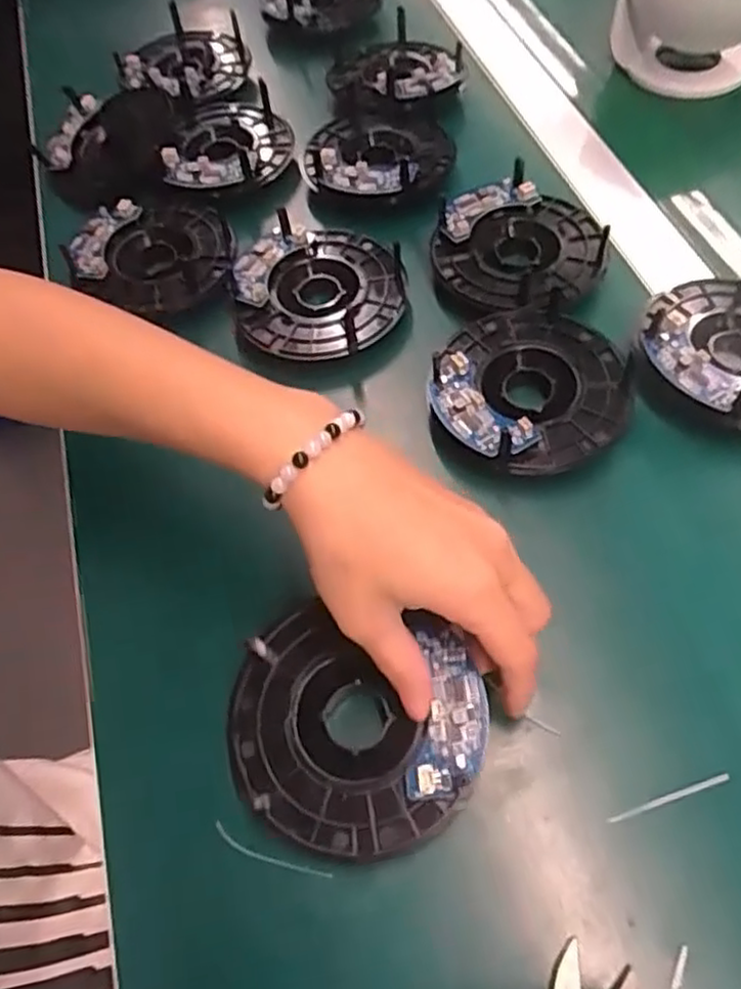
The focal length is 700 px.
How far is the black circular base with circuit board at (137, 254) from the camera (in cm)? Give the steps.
Edges: (60, 248), (235, 247)
Actual size ≈ 10.7 cm
Apparent size = √((235 - 60)² + (248 - 247)²) = 175 px
Distance = focal length × actual size / apparent size = 700 × 10.7 / 175 = 42.8 cm
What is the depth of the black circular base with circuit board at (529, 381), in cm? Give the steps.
Edges: (427, 391), (632, 391)
Actual size ≈ 10.6 cm
Apparent size = 632 - 427 = 205 px
Distance = focal length × actual size / apparent size = 700 × 10.6 / 205 = 36.2 cm
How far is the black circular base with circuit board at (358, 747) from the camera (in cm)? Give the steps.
Edges: (321, 603), (321, 856)
Actual size ≈ 10.0 cm
Apparent size = 856 - 603 = 253 px
Distance = focal length × actual size / apparent size = 700 × 10.0 / 253 = 27.7 cm
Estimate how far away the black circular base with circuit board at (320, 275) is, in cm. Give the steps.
Edges: (232, 285), (406, 285)
Actual size ≈ 10.0 cm
Apparent size = 406 - 232 = 174 px
Distance = focal length × actual size / apparent size = 700 × 10.0 / 174 = 40.2 cm
